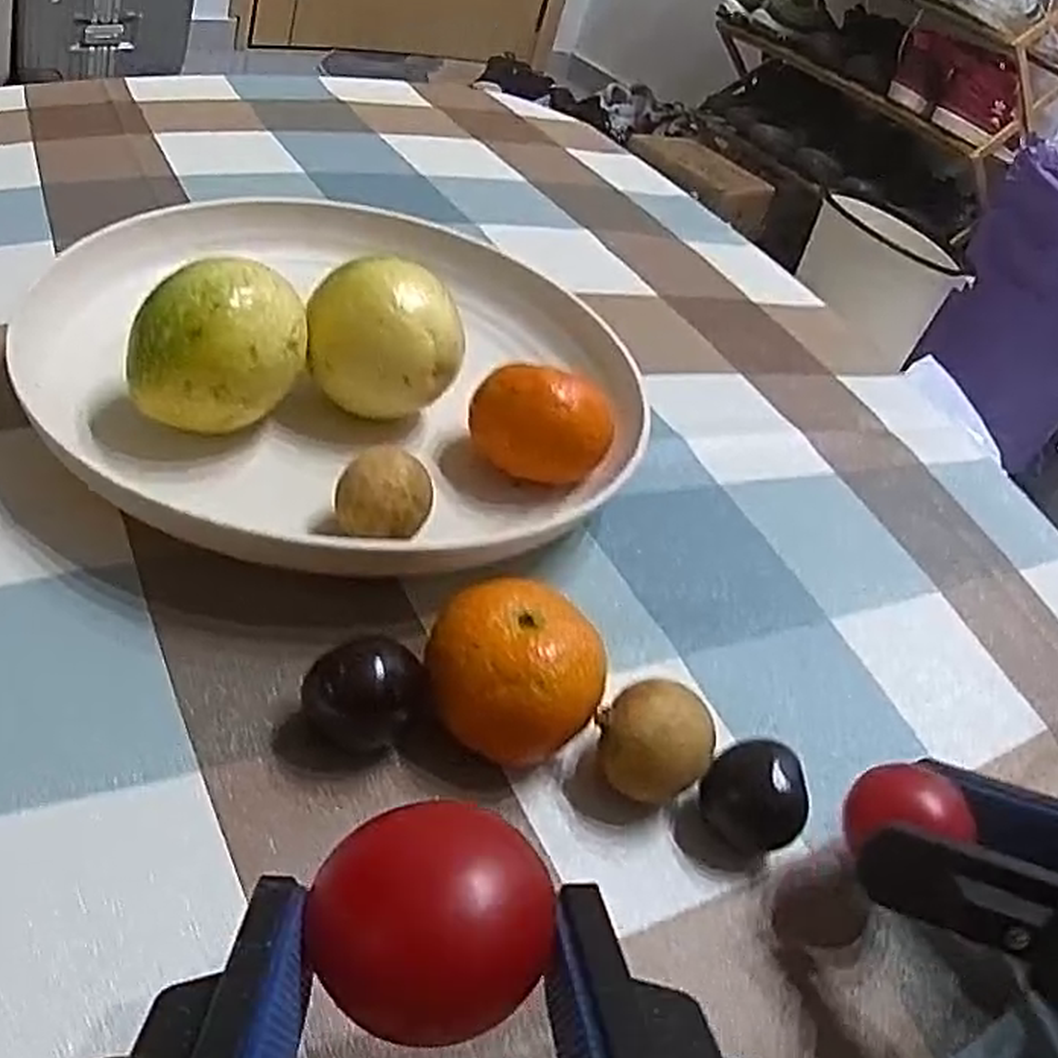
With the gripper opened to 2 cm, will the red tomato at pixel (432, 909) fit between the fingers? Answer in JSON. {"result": false}
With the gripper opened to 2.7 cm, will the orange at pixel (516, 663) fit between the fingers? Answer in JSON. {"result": false}
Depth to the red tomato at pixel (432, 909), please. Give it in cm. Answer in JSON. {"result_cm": 10.4}
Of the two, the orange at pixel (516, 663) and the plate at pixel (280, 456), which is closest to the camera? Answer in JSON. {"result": "orange"}
